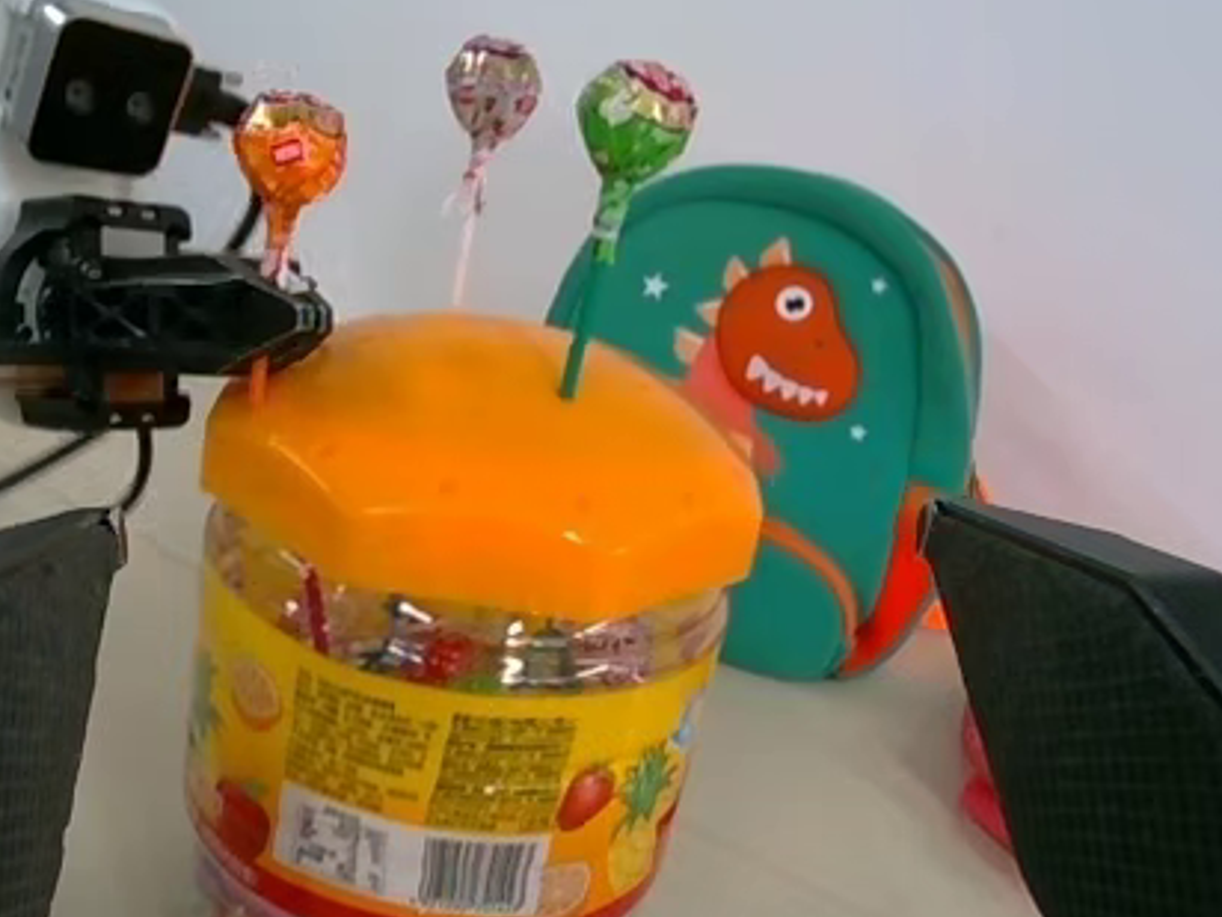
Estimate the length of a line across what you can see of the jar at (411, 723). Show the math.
Actual size ≈ 13.0 cm
Endpoints: (200, 661), (678, 803)
Apparent size = sqrt((678 - 200)^2 + (803 - 661)^2) = 499 px
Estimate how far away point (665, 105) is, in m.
0.26
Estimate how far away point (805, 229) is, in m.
0.62
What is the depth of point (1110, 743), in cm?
7.3
